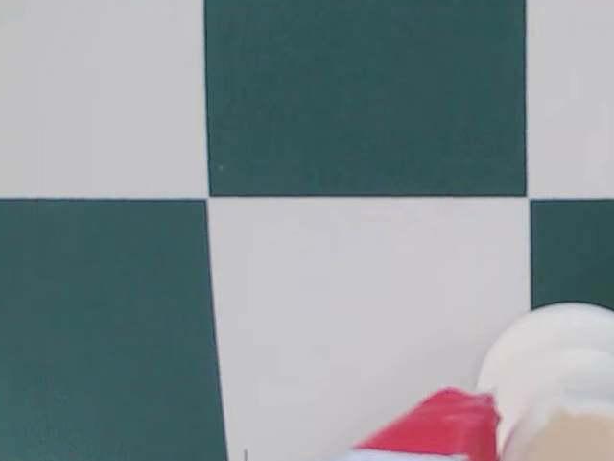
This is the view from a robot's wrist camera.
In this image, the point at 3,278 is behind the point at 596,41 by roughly 21 mm.
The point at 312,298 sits 139 mm from the camera.
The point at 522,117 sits 130 mm from the camera.
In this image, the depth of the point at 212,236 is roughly 140 mm.
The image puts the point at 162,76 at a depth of 138 mm.
